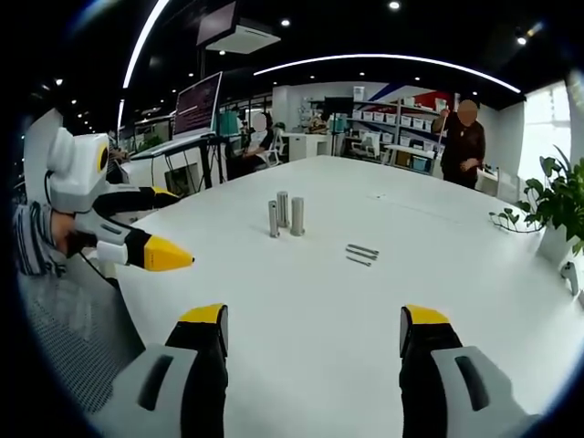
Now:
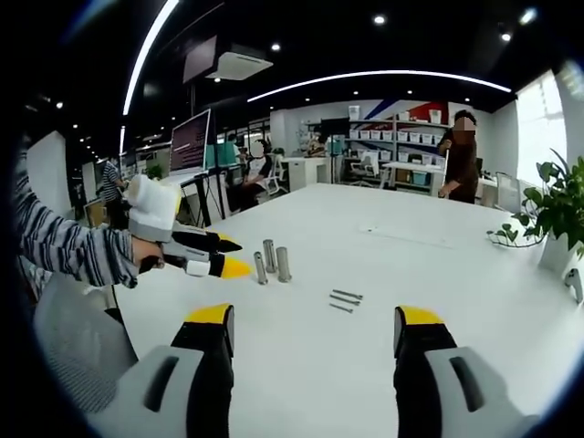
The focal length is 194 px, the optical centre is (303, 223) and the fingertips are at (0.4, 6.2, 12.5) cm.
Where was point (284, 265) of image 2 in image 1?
[298, 217]
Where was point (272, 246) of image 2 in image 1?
[286, 198]
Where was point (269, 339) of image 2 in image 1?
[285, 290]
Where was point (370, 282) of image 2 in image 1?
[383, 240]
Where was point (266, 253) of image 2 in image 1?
[280, 205]
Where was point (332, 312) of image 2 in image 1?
[349, 264]
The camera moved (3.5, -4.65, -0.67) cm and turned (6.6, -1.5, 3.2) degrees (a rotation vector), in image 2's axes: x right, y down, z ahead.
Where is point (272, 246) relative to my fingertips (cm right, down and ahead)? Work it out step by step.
In image 1: (286, 198)
Lens distortion: small
Without the rotation = (286, 198) rotated by (-6.6, 1.5, -3.2) degrees = (290, 221)
Parallax in y = 221 - 246 = -25 px
Pixels from centre = 221 - 223 = -2 px
Depth = (focal length * move down - pixels from centre * move ahead) / parallax = (194 * (-4.65) - (-2) * (-0.67)) / (-25) = (-902.1 - 1.34) / (-25) = -903.44 / (-25) = 36.1 cm
Right of the camera ≈ -5.9 cm
Down from the camera ≈ 4.5 cm
Offset = (right, down, depth) - fingertips = (-5.9, 4.5, 36.1) - (0.4, 6.2, 12.5) = (-6.3, -1.7, 23.6) cm
Would the fingertips close on that exact spot? no
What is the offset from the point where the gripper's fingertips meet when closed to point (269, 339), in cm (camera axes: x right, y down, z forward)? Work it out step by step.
In image 1: (285, 290)
Lens distortion: too large to triangulate
Depth ≈ 22.1 cm
Right of the camera ≈ -4.5 cm
Down from the camera ≈ 15.6 cm
Offset = (right, down, depth) - fingertips = (-4.5, 15.6, 22.1) - (0.4, 6.2, 12.5) = (-4.9, 9.4, 9.6) cm
Would the fingertips close on that exact spot? no
